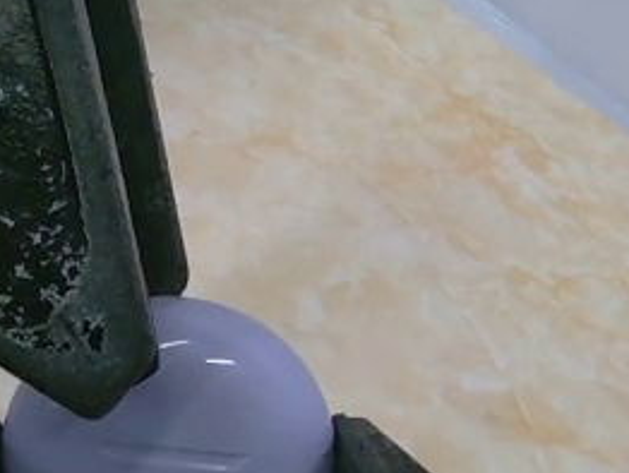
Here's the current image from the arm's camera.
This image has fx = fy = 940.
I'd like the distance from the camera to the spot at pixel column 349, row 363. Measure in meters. 0.429 m
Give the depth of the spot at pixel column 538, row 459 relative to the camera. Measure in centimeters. 42.8 cm
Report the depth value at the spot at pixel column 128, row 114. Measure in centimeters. 13.4 cm
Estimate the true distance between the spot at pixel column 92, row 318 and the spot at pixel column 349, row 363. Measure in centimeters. 33.0 cm
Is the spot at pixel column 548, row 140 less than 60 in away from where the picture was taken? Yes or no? Yes
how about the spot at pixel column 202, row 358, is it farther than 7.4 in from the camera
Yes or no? No
